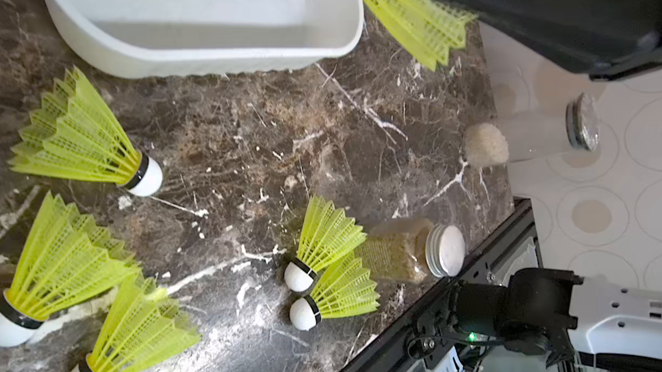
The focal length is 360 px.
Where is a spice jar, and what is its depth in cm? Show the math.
Position in the image: (412, 248)
Endpoints: (410, 218), (410, 282)
Span in pixels = 282 − 218 = 64 px
Actual span ≈ 5.6 cm
Depth = focal length × actual span ÷ span in pixels = 360 × 5.6 ÷ 64 = 31.5 cm
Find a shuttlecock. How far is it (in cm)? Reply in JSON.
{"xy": [77, 145], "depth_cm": 19.9}
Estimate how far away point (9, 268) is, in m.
0.216
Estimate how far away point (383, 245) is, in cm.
33.8
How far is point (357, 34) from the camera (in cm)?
32.4
